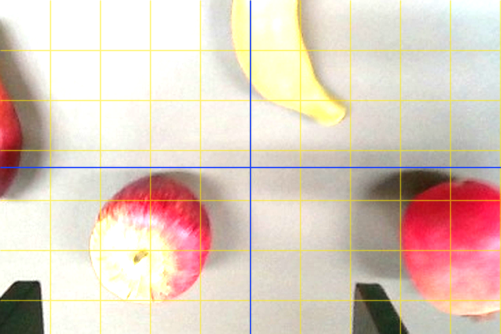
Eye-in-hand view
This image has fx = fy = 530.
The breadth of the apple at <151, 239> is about 7.3 cm.
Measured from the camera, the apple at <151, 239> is 30.0 cm away.
